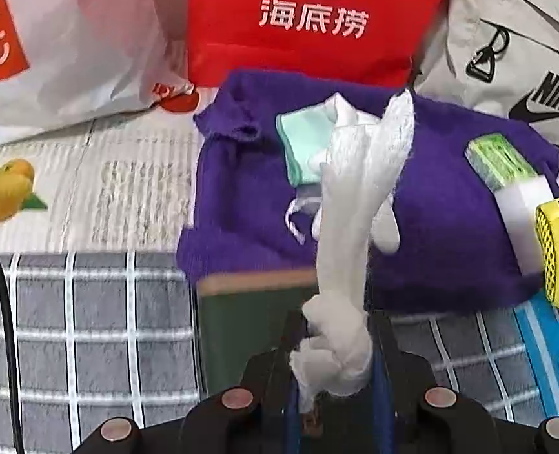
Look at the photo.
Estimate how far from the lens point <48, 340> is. The depth is 21.5cm.
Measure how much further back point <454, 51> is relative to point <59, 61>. It's 11.5cm deeper.
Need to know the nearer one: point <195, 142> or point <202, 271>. Looks like point <202, 271>.
